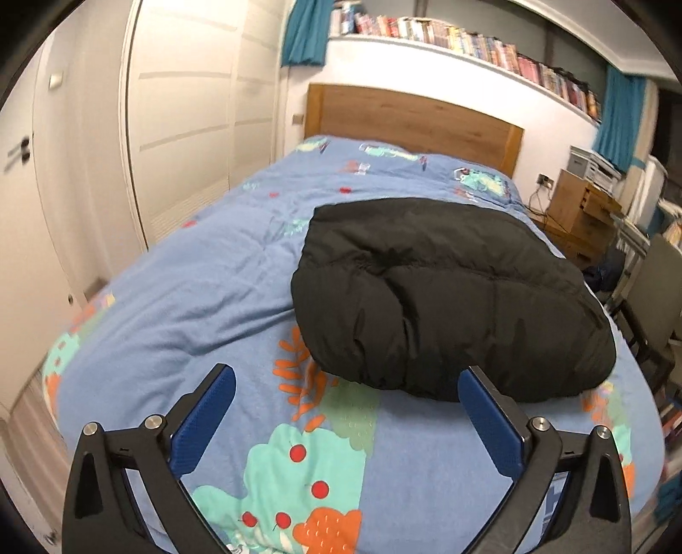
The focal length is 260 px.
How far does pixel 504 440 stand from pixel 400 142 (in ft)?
6.26

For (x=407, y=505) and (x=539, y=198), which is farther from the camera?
(x=539, y=198)

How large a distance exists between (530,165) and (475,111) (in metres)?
0.59

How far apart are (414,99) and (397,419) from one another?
1874 millimetres

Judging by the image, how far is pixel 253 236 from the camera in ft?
1.80

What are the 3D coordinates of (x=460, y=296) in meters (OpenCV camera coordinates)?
(0.132, 0.009, 0.284)

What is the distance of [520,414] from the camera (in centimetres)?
6.7

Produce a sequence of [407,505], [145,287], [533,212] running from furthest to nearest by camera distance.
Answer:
[533,212] → [145,287] → [407,505]

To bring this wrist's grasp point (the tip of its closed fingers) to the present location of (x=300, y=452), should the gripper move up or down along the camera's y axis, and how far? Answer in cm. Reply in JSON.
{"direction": "down", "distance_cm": 15.4}

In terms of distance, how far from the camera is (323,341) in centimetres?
28.2

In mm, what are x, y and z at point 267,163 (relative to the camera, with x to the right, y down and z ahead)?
(-608, -962, 1787)

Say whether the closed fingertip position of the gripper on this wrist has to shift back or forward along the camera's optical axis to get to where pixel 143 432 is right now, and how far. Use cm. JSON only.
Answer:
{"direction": "back", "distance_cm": 7.7}

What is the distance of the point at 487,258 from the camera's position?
305 millimetres

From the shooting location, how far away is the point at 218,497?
0.640 feet

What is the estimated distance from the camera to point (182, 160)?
2.947 ft

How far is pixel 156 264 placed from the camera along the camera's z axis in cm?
45.3

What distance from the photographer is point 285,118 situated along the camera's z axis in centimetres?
169.4

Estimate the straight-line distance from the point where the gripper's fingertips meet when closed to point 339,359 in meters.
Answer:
0.15

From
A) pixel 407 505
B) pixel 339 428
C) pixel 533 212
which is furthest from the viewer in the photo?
pixel 533 212

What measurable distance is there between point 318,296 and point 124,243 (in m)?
1.00

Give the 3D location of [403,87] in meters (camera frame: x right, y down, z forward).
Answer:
(0.390, -1.396, 1.392)

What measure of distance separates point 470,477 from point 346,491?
0.15 m

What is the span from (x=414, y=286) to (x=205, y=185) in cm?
127.7

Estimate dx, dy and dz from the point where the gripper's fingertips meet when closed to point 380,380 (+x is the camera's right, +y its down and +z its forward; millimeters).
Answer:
(39, 71, 160)

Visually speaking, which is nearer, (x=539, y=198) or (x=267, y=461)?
(x=267, y=461)

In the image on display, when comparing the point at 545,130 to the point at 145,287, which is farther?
the point at 545,130

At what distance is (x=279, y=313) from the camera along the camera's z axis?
0.42 m
